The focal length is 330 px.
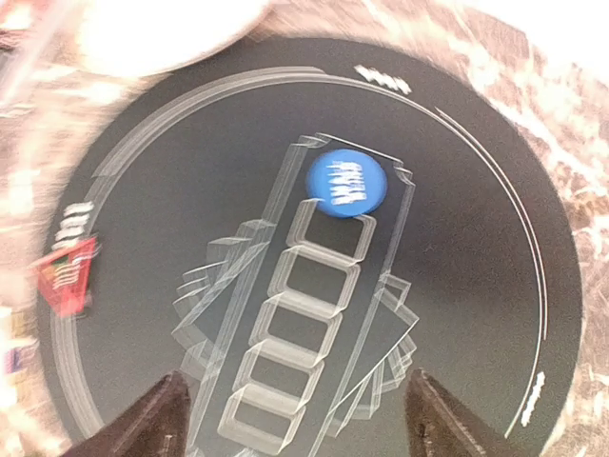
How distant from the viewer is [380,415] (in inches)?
7.85

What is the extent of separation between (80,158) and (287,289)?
225 mm

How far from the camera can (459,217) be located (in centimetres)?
22.4

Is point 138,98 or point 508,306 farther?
point 138,98

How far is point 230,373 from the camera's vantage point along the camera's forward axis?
0.211 m

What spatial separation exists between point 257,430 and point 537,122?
1.166 ft

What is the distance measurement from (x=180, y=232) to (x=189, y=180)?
1.61 inches

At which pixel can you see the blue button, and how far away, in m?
(345,185), 0.229 m

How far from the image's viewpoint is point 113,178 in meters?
0.245

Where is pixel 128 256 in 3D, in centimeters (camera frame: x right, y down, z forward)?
(-13.0, 2.1, 23.1)

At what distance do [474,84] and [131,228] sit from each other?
321mm

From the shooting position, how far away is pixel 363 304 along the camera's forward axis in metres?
0.216

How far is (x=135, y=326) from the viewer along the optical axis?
220 millimetres

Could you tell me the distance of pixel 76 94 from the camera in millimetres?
270

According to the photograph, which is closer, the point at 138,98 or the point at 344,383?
the point at 344,383

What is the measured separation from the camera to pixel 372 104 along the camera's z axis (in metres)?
0.245

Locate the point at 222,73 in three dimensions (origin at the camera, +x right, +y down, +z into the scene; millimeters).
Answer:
(-64, -135, 258)

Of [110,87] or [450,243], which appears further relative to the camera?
[110,87]
